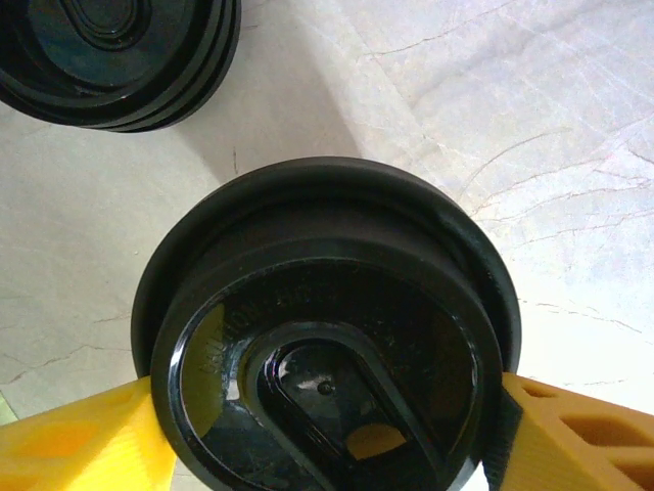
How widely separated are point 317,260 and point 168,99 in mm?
89

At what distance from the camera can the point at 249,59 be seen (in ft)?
0.555

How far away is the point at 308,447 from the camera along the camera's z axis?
0.291 ft

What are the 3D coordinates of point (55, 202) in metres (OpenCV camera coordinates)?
(-0.126, -0.021, 0.189)

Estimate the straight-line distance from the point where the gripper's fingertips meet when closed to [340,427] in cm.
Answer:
0.8

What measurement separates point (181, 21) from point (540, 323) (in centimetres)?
21.8

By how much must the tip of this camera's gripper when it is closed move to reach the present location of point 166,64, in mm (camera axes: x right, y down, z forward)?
(-49, -91, 29)

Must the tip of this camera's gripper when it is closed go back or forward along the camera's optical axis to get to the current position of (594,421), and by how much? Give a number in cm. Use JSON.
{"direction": "back", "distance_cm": 2.2}

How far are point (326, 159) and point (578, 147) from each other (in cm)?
15.5

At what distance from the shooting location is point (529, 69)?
17.3 centimetres

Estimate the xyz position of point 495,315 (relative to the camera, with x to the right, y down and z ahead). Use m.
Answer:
(0.041, 0.016, 0.094)

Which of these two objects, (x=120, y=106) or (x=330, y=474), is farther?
(x=120, y=106)

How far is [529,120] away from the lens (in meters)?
0.180

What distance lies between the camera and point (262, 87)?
0.568 ft

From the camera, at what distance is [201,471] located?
0.089 meters

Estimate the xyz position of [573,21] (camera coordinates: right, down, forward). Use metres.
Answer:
(0.106, -0.094, 0.167)

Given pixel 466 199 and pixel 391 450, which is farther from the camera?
pixel 466 199

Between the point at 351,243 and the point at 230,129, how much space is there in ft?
0.419

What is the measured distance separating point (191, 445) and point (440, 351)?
0.057 m

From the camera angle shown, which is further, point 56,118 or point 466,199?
point 466,199

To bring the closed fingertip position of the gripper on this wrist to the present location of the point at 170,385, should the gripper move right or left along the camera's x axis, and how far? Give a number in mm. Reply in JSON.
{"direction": "left", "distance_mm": 32}

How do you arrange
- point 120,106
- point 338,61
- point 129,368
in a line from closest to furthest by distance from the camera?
point 120,106
point 338,61
point 129,368

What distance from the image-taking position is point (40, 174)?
0.184 metres

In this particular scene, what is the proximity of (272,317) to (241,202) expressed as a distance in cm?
2.5

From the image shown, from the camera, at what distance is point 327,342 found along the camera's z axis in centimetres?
8.8

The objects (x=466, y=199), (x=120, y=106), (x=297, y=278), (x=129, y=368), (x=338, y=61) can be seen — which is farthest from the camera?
(x=129, y=368)

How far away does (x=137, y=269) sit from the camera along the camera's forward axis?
7.93 inches
